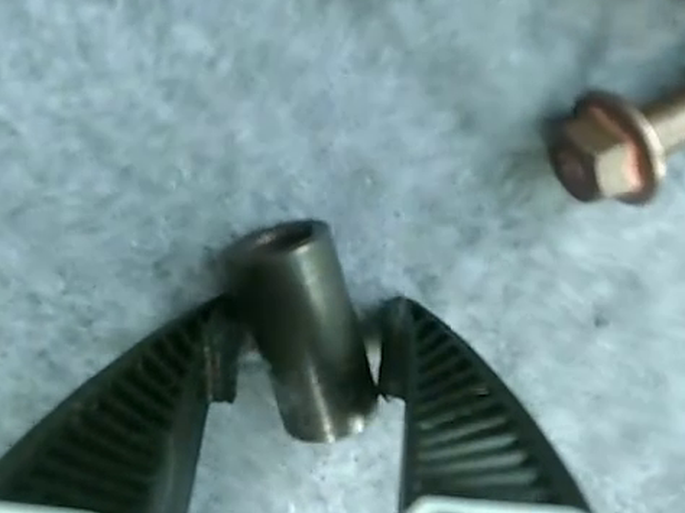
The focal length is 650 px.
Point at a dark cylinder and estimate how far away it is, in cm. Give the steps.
Location: (286, 282)
Opposite edges: (269, 229), (336, 440)
Size in pixels = √((336 − 269)² + (440 − 229)²) = 221 px
Actual size ≈ 3.6 cm
Depth = focal length × actual size ÷ size in pixels = 650 × 3.6 ÷ 221 = 10.6 cm
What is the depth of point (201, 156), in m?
0.112
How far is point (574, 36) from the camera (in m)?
0.113
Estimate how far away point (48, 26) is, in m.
0.105
